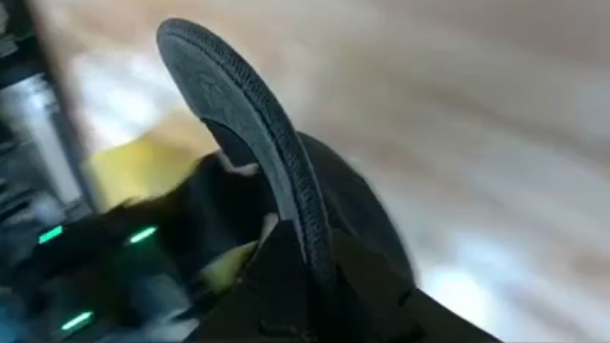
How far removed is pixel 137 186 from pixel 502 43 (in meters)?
0.466

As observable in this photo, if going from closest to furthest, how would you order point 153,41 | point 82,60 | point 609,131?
1. point 609,131
2. point 153,41
3. point 82,60

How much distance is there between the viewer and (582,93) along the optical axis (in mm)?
231

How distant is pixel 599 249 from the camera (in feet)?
0.885

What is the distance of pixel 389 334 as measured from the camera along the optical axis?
63 mm

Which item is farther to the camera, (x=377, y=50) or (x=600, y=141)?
(x=377, y=50)

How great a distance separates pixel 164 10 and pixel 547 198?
1.092 feet

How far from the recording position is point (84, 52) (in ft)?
1.836

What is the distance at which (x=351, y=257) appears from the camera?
89 millimetres

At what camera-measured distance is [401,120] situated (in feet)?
1.016

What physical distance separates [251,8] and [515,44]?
0.184 metres

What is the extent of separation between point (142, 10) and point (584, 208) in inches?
15.18

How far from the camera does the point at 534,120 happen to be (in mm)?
254

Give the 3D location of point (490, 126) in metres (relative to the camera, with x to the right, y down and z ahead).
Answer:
(0.103, -0.025, 0.271)

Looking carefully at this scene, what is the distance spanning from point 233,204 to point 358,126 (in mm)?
105

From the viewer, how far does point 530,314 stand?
32.7 cm

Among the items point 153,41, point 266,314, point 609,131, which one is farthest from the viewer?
point 153,41

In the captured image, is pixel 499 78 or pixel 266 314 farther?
pixel 499 78

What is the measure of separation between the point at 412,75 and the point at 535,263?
5.46 inches

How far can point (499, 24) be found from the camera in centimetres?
23.8

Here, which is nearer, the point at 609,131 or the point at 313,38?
the point at 609,131

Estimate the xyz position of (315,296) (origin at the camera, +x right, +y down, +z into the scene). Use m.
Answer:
(0.002, 0.023, 0.087)

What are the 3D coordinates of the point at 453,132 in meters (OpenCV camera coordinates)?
(0.088, -0.023, 0.289)
